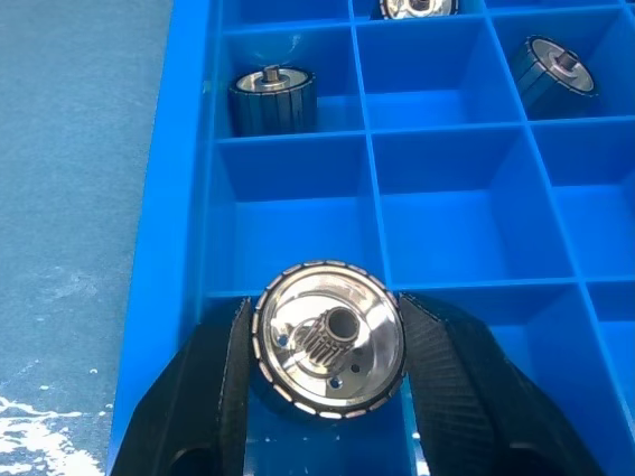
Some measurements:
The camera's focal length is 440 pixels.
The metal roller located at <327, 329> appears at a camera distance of 0.102 m.
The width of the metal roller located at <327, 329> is 0.036 m.
